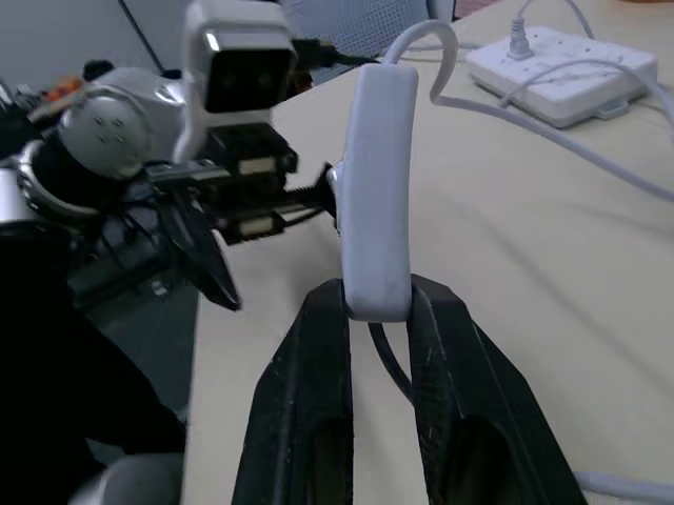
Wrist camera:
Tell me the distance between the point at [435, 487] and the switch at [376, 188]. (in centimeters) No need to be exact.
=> 6 centimeters
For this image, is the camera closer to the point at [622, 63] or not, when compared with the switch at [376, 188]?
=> No
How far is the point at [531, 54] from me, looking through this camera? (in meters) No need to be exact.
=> 0.40 meters
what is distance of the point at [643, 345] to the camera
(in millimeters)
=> 196 millimeters
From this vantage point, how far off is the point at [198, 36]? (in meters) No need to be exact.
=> 0.18 meters
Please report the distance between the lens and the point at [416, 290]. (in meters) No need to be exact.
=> 0.08 meters
